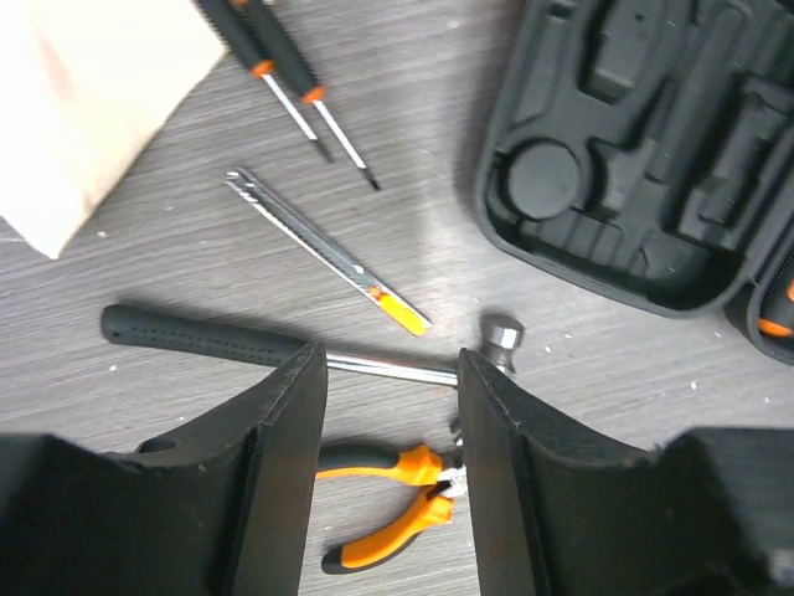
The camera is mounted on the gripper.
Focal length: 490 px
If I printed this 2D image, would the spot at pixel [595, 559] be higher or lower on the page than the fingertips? lower
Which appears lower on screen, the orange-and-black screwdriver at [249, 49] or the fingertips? the fingertips
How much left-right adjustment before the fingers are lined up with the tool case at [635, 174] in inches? right: 4.5
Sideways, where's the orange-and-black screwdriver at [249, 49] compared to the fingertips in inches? left: 2.4
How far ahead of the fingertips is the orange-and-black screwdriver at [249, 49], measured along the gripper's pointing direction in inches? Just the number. 5.1
